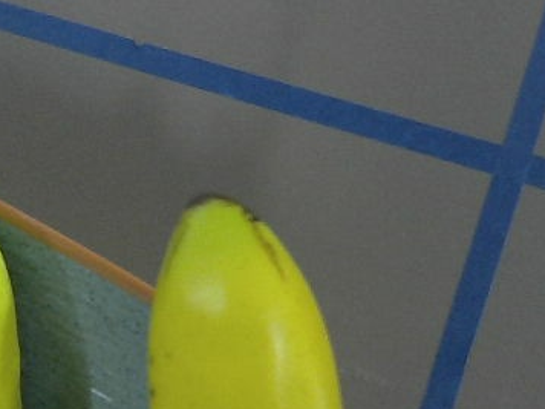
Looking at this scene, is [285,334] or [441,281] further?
[441,281]

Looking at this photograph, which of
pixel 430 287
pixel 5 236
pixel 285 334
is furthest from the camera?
pixel 430 287

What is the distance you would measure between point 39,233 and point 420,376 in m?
0.133

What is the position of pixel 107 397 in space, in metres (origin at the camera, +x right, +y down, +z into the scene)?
(-0.047, 0.055, 0.196)

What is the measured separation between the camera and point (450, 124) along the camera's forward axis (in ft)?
0.807

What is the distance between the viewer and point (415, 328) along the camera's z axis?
241 mm

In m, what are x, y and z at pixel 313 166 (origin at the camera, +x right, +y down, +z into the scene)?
(0.014, -0.013, 0.247)

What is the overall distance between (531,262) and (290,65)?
0.104 metres

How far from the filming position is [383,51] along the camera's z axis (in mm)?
249

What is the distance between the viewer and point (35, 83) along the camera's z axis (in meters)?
0.253

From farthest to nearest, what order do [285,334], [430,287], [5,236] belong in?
[430,287], [5,236], [285,334]

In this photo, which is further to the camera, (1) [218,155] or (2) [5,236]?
(1) [218,155]

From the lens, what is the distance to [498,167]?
244mm

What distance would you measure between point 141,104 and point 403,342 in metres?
0.122

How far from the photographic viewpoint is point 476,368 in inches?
9.43

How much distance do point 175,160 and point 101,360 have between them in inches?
3.22

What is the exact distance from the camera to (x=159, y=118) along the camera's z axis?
0.821 ft

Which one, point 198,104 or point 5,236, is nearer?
point 5,236

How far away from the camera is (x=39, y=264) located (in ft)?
0.630

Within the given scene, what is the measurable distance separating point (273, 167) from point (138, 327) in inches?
3.27

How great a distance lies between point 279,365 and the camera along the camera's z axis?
13.8 centimetres

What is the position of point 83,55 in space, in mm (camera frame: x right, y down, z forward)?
(-68, -53, 253)

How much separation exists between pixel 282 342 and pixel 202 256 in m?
0.024
